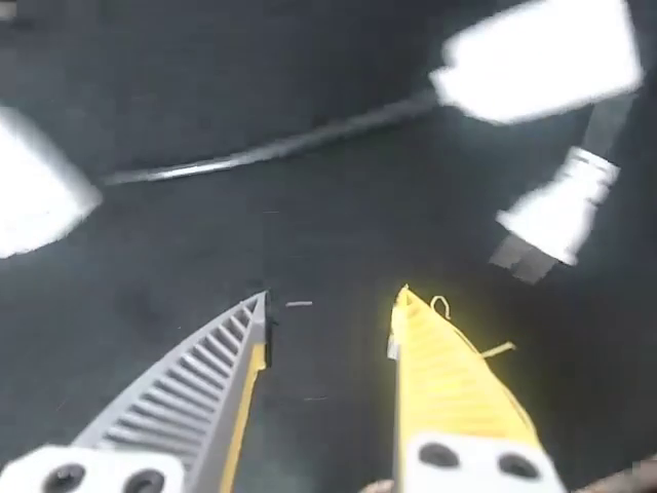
the surface at (429, 449) vs the blurred socket at (539, 62) closest:
the surface at (429, 449)
the surface at (568, 428) range from camera:
8.0 inches
the surface at (473, 114) camera distance:
6.9 inches
spatial distance the blurred socket at (539, 62) to the surface at (601, 425):
6.1 inches
